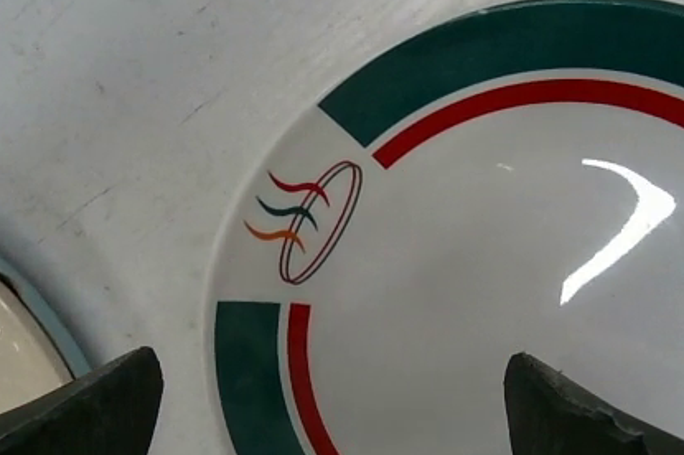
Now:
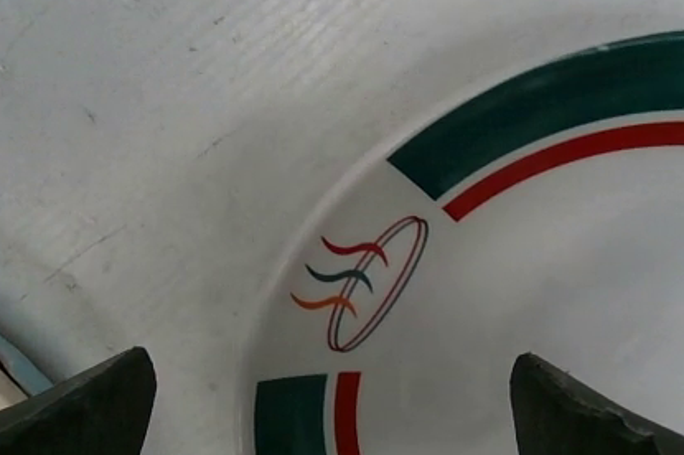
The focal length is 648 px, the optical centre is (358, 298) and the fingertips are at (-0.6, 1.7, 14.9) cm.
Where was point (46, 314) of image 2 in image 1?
[57, 256]
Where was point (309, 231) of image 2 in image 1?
[258, 166]
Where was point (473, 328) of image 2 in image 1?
[408, 270]
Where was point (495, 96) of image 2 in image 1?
[405, 52]
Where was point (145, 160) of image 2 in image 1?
[142, 124]
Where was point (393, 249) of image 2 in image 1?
[332, 191]
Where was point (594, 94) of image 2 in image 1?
[490, 53]
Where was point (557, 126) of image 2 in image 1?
[464, 81]
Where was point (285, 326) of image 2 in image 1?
[241, 251]
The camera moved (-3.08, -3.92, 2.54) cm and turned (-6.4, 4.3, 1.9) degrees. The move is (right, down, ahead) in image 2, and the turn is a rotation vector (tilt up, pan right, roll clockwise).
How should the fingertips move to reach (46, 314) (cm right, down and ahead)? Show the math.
In image 1: (57, 256)
Lens distortion: small
Without the rotation = (57, 256) rotated by (6.4, -4.3, -1.9) degrees = (-11, 191)
Disparity in y = 191 - 314 = -123 px
Pixels from centre = 191 - 298 = -107 px
Depth = (focal length · move down - pixels from centre · move ahead) / disparity = (648 · (-3.92) - (-107) · 2.54) / (-123) = (-2540.16 - (-271.78)) / (-123) = -2268.38 / (-123) = 18.4 cm
Right of the camera = (x - centre x) · depth / focal length = (46 - 358) · 18.4 / 648 = -8.9 cm
Down from the camera = (y - centre y) · depth / focal length = (314 - 298) · 18.4 / 648 = 0.5 cm
From the fingertips = (right, down, depth) - fingertips = (-8.9, 0.5, 18.4) - (-0.6, 1.7, 14.9) = (-8.3, -1.2, 3.5) cm
Between the fingers? no
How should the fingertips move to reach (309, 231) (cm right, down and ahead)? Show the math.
In image 1: (258, 166)
Lens distortion: small
Without the rotation = (258, 166) rotated by (6.4, -4.3, -1.9) degrees = (198, 90)
Disparity in y = 90 - 231 = -141 px
Pixels from centre = 90 - 298 = -208 px
Depth = (focal length · move down - pixels from centre · move ahead) / disparity = (648 · (-3.92) - (-208) · 2.54) / (-141) = (-2540.16 - (-528.32)) / (-141) = -2011.84 / (-141) = 14.3 cm
Right of the camera = (x - centre x) · depth / focal length = (309 - 358) · 14.3 / 648 = -1.1 cm
Down from the camera = (y - centre y) · depth / focal length = (231 - 298) · 14.3 / 648 = -1.5 cm
From the fingertips = (right, down, depth) - fingertips = (-1.1, -1.5, 14.3) - (-0.6, 1.7, 14.9) = (-0.5, -3.2, -0.6) cm
Between the fingers? no
